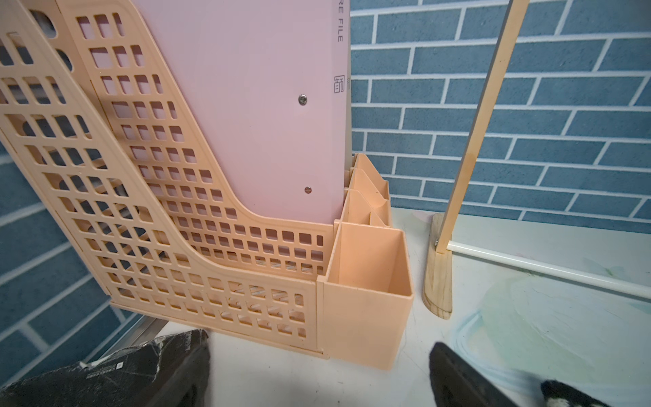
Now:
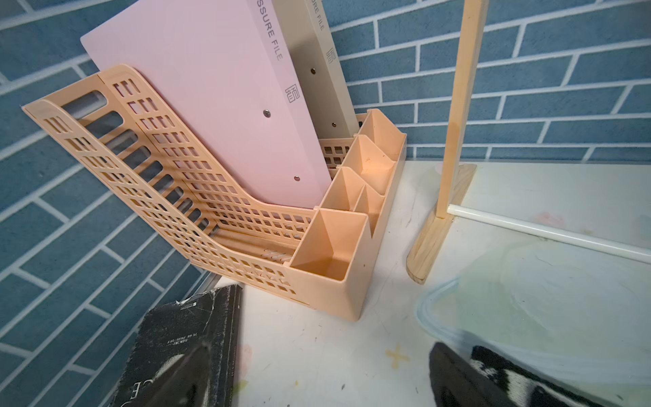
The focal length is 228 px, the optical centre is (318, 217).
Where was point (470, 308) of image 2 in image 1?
[506, 342]
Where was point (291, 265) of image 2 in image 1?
[328, 279]
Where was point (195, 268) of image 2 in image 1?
[114, 313]
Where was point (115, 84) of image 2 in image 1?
[81, 18]
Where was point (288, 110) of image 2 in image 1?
[330, 101]
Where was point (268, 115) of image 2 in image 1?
[303, 102]
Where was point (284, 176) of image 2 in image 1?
[292, 186]
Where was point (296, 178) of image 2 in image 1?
[307, 189]
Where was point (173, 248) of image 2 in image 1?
[89, 274]
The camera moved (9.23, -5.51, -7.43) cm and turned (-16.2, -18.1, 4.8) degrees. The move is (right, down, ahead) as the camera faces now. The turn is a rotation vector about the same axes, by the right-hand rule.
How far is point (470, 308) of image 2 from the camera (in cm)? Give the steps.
In image 1: (506, 342)
Lens distortion: small, but non-square pixels can throw off triangulation
Depth by eye ≈ 25.3 cm
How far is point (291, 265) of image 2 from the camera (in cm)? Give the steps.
In image 1: (328, 279)
Lens distortion: small
With the camera's turn undone = (328, 279) rotated by (16.2, 18.1, -4.8) degrees = (405, 210)
Parallax in x = 405 - 291 = 114 px
Pixels from centre = 405 - 318 = 87 px
Depth = (focal length · move right - pixels from centre · move ahead) / parallax = (228 · 9.23 - 87 · (-7.43)) / 114 = (2104.44 - (-646.41)) / 114 = 2750.85 / 114 = 24.1 cm
